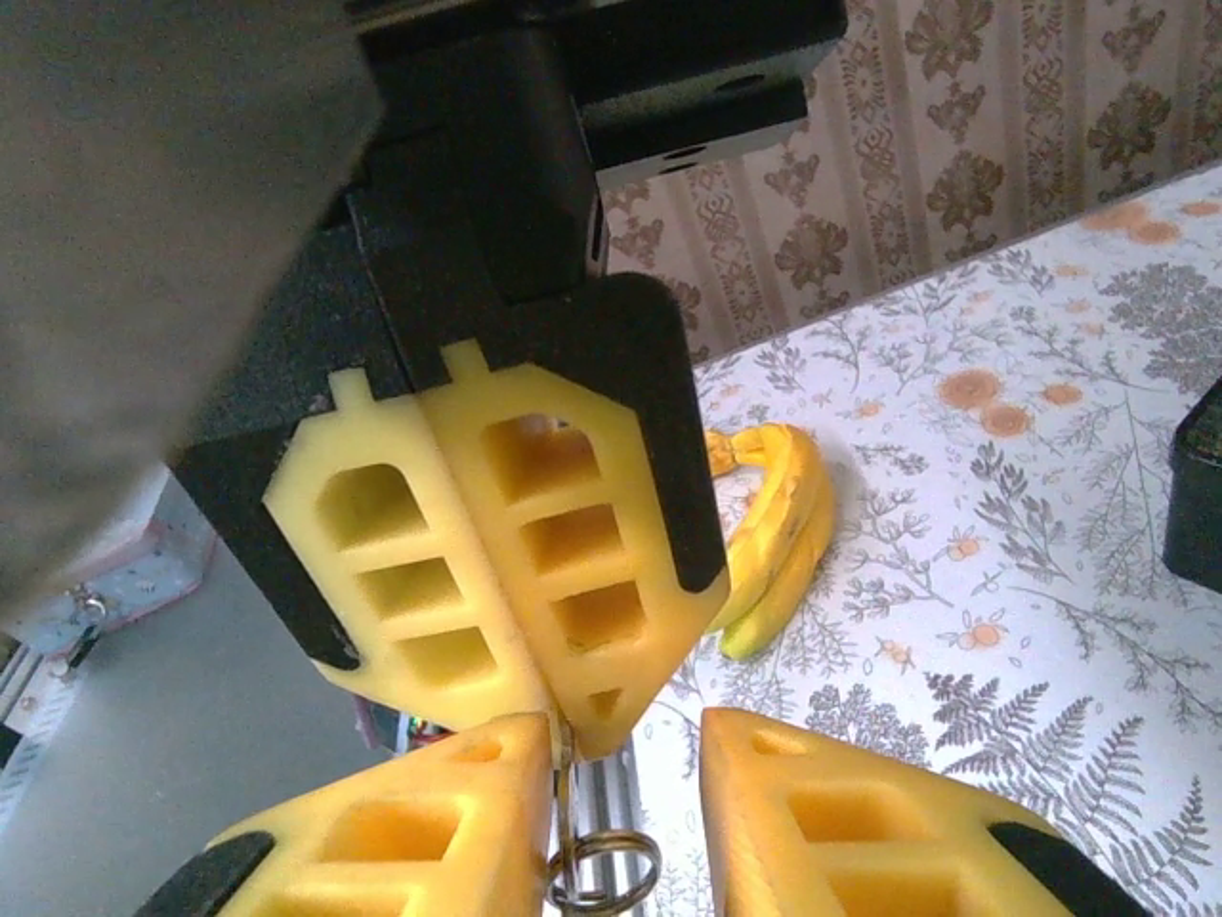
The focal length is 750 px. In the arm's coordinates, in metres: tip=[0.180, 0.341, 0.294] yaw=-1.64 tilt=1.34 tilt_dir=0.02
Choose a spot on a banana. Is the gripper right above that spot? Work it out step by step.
Banana: at (753, 631)
Spot straight below the gripper: (627, 743)
Error right in the image: about -0.015 m (measured parallel to the ground, though from here the point appears right of the landing spot)
Error up in the image: about 0.205 m
Image right, in the arm's axes = (cos(yaw), sin(yaw)) = (cos(-1.64), sin(-1.64)) = (-0.069, -0.998)
Image up, in the arm's axes = (-sin(yaw), cos(yaw)) = (0.998, -0.069)
Move = error right * image right + error up * image up = -0.015 * (-0.069, -0.998) + 0.205 * (0.998, -0.069) = (0.206, 0.001) m
Target = tip + move = (0.180, 0.341) + (0.206, 0.001) = (0.386, 0.342) m
Distance to move = sqrt(0.206^2 + 0.001^2) = 0.206 m
Lined up (within 0.02 m)? 0.206 >= 0.02, so no
